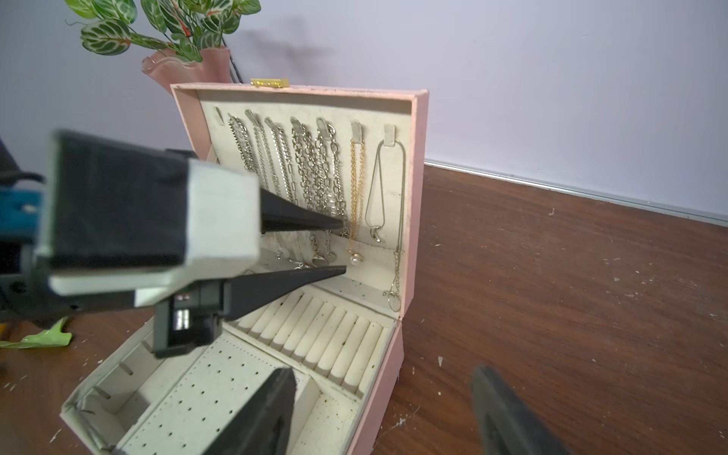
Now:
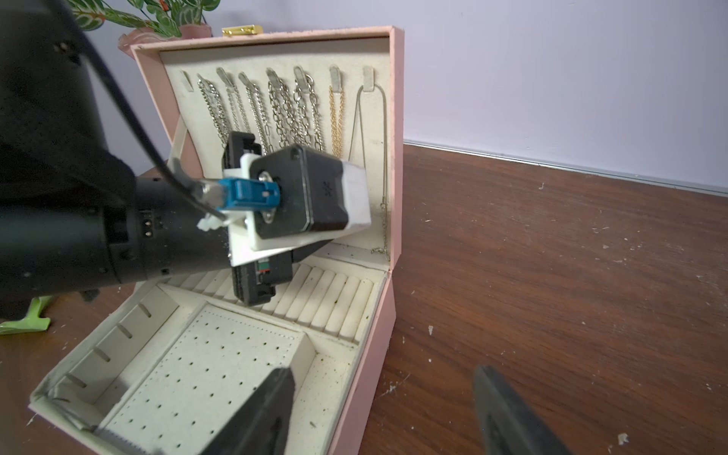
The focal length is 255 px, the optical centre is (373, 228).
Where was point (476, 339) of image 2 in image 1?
hidden
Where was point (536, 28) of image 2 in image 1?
[549, 57]
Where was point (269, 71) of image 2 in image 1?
[292, 119]
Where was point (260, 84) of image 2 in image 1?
[285, 128]
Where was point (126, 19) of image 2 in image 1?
[149, 42]
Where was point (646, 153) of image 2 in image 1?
[659, 182]
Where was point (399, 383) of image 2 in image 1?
[409, 416]
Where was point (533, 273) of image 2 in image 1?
[543, 304]
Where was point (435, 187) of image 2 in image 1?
[445, 209]
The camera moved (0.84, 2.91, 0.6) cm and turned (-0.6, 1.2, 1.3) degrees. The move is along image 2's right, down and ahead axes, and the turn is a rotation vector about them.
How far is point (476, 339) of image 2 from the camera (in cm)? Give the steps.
Match in image 1: hidden, so can't triangulate
Depth ≈ 26.8 cm
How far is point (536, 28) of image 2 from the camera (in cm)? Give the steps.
Match in image 1: (549, 57)
Lens distortion: small, but non-square pixels can throw off triangulation
Depth ≈ 37.4 cm
